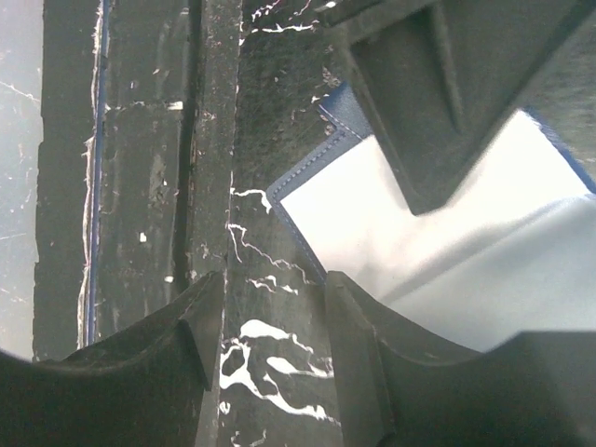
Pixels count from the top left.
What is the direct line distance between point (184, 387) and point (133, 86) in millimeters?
Approx. 198 mm

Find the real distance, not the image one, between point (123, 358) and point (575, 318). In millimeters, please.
Approx. 144 mm

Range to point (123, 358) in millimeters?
Approx. 70 mm

